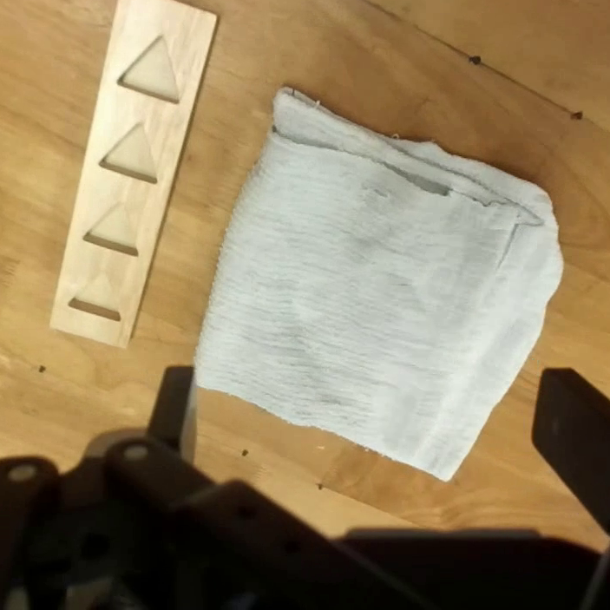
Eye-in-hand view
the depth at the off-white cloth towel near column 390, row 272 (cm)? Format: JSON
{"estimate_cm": 40.6}
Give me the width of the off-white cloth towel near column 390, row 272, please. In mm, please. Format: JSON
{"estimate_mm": 217}
